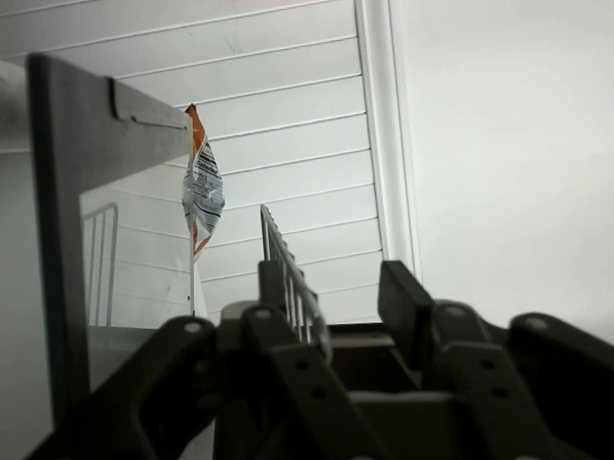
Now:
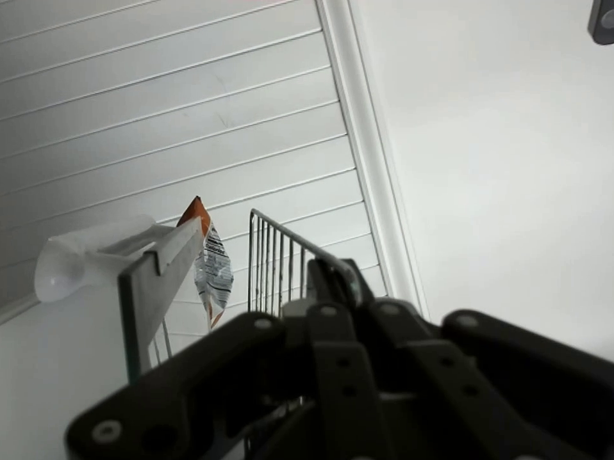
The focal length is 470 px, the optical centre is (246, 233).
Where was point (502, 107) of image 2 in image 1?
[530, 62]
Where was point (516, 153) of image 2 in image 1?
[536, 114]
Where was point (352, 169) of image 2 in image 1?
[362, 113]
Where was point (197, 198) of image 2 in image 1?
[192, 107]
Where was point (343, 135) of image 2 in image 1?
[356, 76]
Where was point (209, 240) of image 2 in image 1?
[202, 157]
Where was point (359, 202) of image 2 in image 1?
[365, 149]
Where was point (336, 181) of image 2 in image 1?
[344, 124]
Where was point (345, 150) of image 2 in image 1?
[357, 91]
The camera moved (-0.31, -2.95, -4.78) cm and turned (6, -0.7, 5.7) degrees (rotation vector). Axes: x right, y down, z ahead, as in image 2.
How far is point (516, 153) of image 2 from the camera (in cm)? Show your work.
In image 1: (536, 114)
Lens distortion: small
Without the rotation = (536, 114) rotated by (-6, 0.7, -5.7) degrees = (526, 137)
Parallax in y = 137 - 153 = -16 px
Pixels from centre = 137 - 233 = -96 px
Depth = (focal length * move down - pixels from centre * move ahead) / parallax = (470 * (-2.95) - (-96) * (-4.78)) / (-16) = (-1386.5 - 458.88) / (-16) = -1845.38 / (-16) = 115.3 cm
